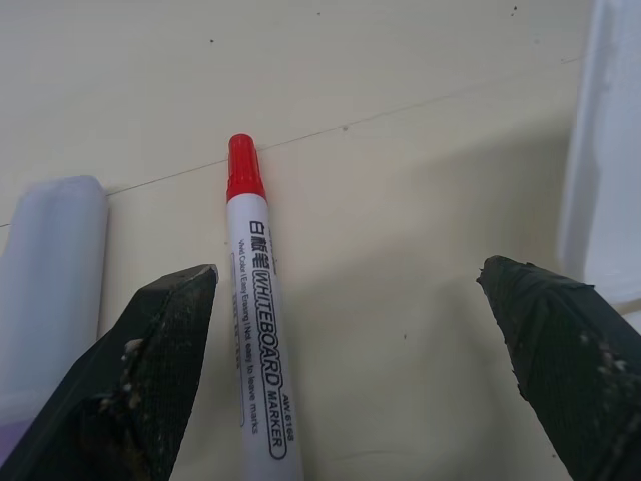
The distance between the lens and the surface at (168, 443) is 6.9 cm.
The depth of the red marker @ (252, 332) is 11.0 cm.
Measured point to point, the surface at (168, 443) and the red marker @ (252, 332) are 4.4 cm apart.
